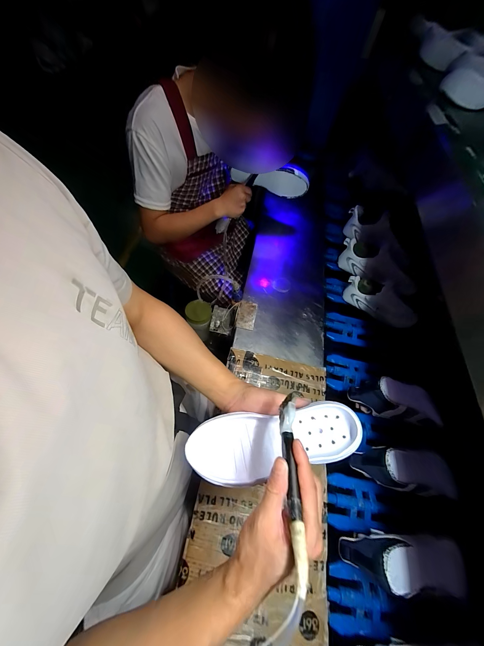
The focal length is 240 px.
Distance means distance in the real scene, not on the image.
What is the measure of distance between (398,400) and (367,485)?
0.194 meters

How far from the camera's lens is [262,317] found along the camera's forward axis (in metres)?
0.650

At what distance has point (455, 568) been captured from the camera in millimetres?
416

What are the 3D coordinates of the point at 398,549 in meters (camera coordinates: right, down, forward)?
(0.257, 0.372, 0.387)

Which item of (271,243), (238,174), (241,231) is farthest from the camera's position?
(241,231)

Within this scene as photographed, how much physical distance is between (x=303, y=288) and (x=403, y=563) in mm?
635

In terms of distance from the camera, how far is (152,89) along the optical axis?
53.4 centimetres

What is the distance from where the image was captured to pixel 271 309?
2.239ft

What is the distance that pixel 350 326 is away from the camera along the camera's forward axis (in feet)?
2.277

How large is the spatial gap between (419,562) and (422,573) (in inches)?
0.55

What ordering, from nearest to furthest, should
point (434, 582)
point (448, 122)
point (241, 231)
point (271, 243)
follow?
point (434, 582)
point (448, 122)
point (271, 243)
point (241, 231)

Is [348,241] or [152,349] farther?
[348,241]

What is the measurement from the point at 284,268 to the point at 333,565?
2.587ft

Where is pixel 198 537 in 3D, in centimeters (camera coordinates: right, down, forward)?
(-7.6, 37.1, 40.8)

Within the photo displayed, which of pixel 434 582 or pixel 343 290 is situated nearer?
pixel 434 582

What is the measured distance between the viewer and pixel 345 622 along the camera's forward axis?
0.406m

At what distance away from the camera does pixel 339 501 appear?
1.594 ft

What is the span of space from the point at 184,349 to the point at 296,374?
295 mm

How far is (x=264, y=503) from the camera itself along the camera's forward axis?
245 mm

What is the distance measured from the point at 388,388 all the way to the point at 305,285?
0.392 m

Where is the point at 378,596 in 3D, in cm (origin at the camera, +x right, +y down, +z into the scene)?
(24.2, 48.5, 41.8)

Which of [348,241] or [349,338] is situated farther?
[348,241]

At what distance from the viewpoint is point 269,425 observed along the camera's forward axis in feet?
1.197
